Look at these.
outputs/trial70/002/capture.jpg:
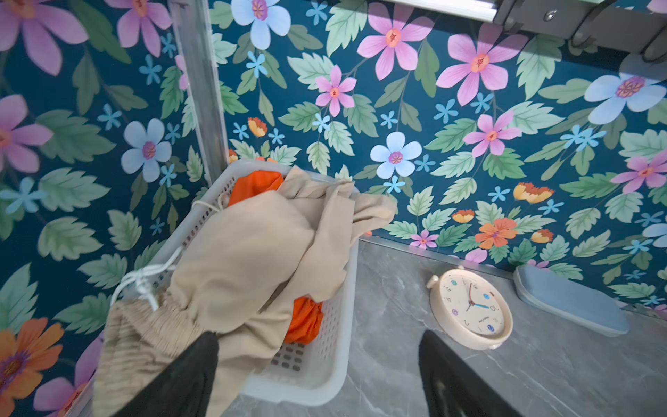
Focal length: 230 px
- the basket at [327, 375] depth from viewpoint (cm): 25.2
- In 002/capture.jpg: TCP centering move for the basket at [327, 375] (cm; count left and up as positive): (-0.9, -17.5)
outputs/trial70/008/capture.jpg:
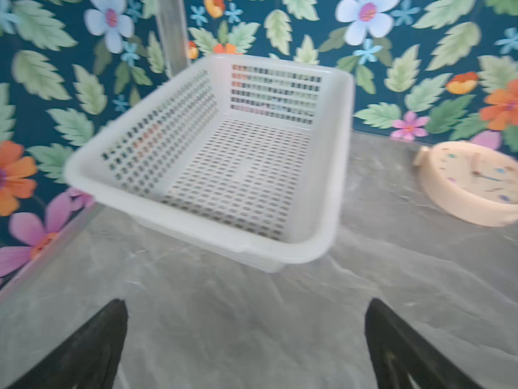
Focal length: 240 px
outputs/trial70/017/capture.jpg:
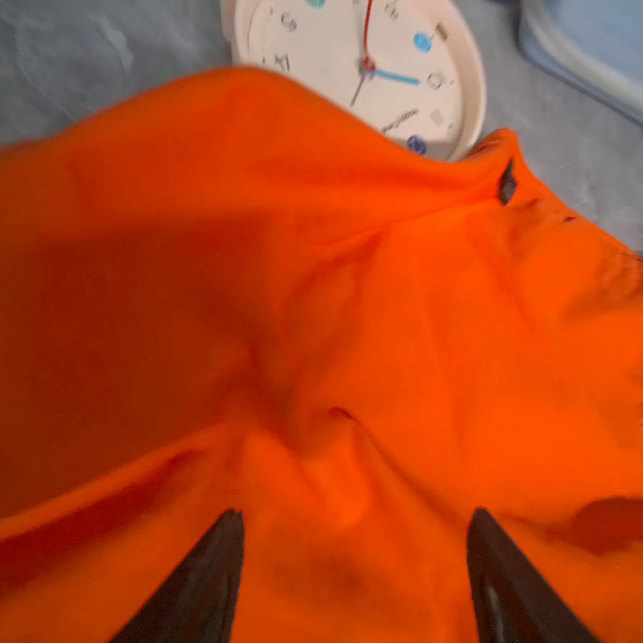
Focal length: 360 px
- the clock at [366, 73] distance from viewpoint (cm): 17.2
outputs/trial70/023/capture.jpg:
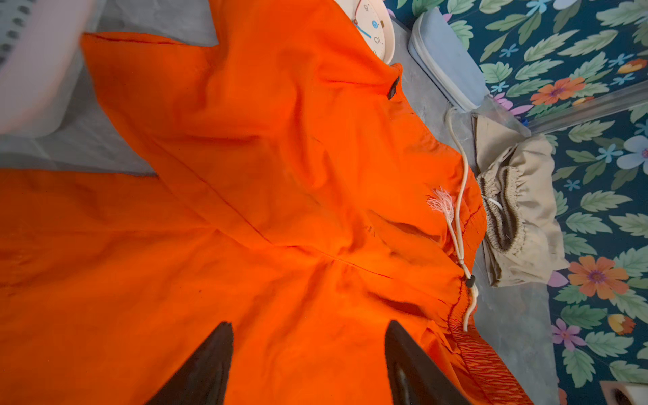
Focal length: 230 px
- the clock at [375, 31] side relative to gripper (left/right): right
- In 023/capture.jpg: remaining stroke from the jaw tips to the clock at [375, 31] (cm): 30.2
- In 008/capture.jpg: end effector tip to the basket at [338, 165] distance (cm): 18.2
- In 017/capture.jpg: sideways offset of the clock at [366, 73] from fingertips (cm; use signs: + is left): -0.6
